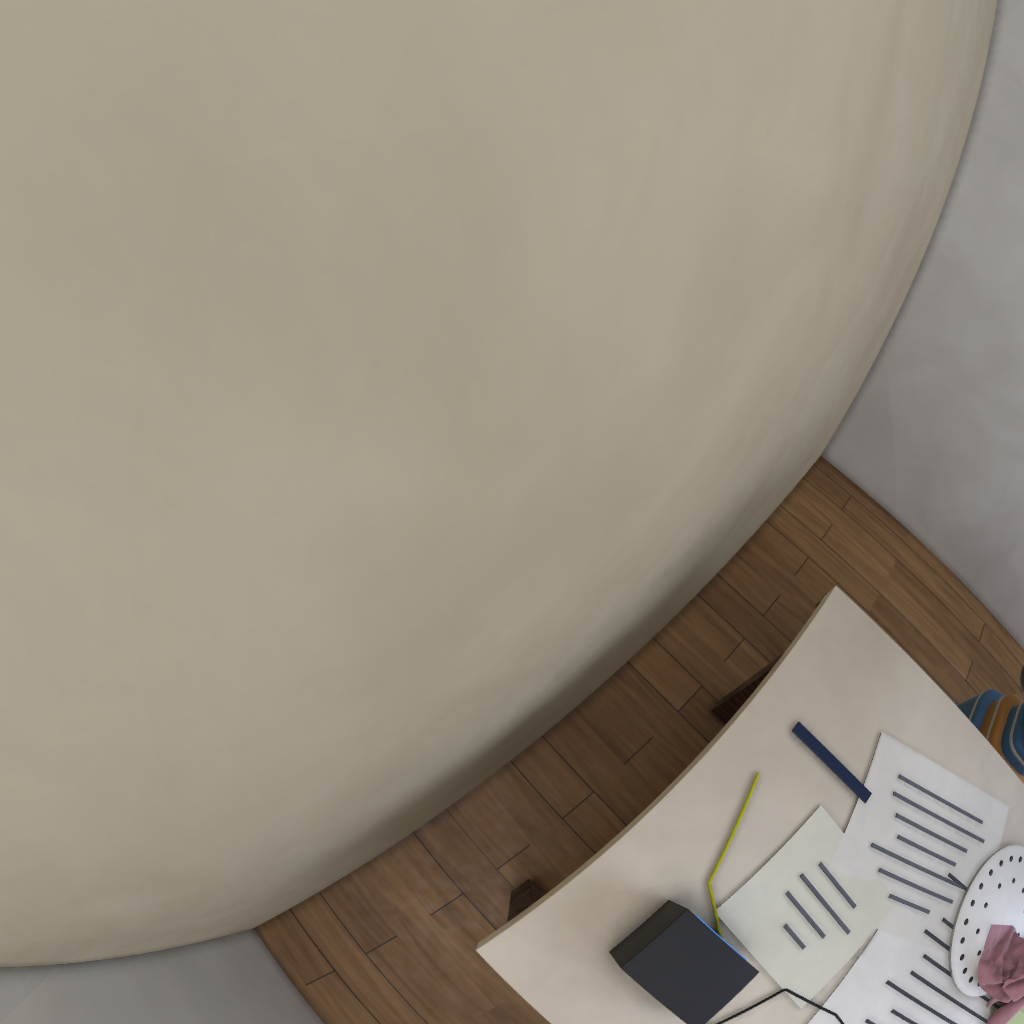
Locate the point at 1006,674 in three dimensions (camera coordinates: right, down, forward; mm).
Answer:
(2348, 771, 1373)

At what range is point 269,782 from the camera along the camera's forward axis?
38.3cm

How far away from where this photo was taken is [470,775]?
110.5cm

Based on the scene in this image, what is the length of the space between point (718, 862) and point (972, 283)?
202.2 centimetres

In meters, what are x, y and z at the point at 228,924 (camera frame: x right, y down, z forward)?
(-0.715, 1.041, 0.771)

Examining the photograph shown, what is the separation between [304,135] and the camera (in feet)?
0.359

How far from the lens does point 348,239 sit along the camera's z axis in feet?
0.480

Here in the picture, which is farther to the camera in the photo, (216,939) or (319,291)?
(216,939)

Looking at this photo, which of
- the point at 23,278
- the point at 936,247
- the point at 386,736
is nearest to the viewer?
the point at 23,278

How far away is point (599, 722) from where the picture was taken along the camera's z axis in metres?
1.476

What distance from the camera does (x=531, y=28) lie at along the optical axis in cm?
11.9

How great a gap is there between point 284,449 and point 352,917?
160.9cm

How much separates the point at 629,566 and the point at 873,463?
6.531 ft

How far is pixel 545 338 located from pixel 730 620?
1.698 metres

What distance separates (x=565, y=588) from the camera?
560mm

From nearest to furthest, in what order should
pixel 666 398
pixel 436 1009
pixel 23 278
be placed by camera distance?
1. pixel 23 278
2. pixel 666 398
3. pixel 436 1009

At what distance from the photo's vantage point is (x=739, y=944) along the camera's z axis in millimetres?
518

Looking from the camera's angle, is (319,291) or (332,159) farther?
(319,291)

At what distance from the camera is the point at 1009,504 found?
1.323m

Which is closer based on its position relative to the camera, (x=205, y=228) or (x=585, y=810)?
(x=205, y=228)

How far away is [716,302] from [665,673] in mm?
1457

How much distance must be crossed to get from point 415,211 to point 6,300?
14.3cm

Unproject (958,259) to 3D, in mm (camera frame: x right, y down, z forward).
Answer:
(1641, -928, 1086)
